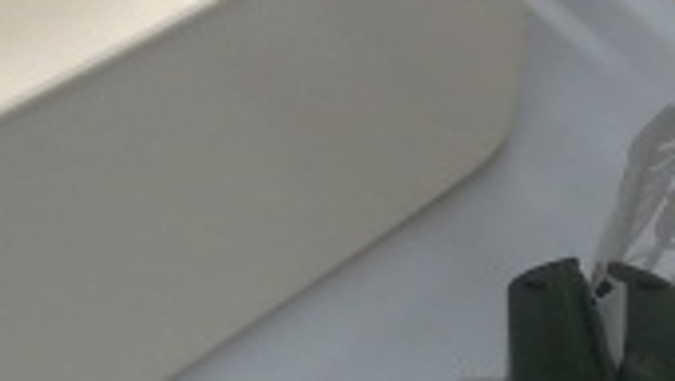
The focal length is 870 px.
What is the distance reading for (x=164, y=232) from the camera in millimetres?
234

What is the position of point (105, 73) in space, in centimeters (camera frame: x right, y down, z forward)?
(-4.5, -2.2, 18.5)

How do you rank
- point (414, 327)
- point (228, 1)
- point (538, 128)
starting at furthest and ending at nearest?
1. point (538, 128)
2. point (414, 327)
3. point (228, 1)

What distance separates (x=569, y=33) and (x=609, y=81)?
0.100ft

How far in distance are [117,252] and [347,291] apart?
0.341ft

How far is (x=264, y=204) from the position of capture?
252 millimetres

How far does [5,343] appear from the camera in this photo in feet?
0.76

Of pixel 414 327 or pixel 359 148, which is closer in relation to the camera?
pixel 359 148

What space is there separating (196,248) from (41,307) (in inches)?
1.64

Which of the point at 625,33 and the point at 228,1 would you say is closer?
the point at 228,1

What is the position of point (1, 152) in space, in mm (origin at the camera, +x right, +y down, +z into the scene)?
(-64, -7, 184)

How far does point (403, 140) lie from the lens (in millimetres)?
274

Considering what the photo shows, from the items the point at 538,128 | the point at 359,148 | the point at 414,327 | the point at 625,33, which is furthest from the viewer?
the point at 625,33

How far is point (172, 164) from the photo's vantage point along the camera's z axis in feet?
0.71

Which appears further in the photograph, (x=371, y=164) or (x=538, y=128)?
(x=538, y=128)

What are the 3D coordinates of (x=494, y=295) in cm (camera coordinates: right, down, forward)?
(5.6, 3.7, 30.4)

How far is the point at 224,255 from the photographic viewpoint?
0.26 meters

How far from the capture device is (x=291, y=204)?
26.0 centimetres

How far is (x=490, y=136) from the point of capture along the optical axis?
0.31 metres

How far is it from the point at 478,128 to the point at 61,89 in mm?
156

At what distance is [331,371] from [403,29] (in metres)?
0.12

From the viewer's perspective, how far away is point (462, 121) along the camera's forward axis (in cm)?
28.9

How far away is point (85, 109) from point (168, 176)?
3.5 cm
